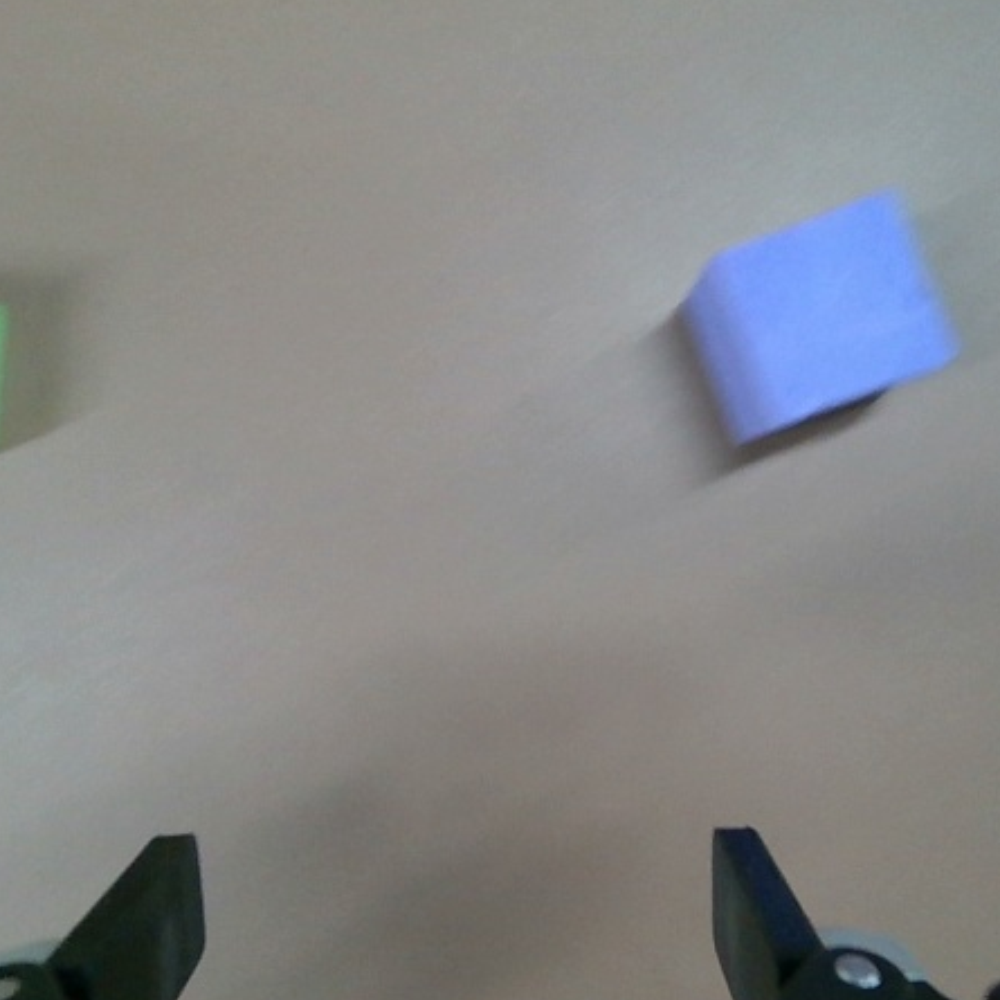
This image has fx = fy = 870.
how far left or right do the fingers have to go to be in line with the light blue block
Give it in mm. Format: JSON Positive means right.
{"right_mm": 105}
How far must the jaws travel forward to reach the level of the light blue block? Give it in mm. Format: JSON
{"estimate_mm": 121}
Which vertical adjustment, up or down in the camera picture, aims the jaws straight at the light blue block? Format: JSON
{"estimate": "up"}
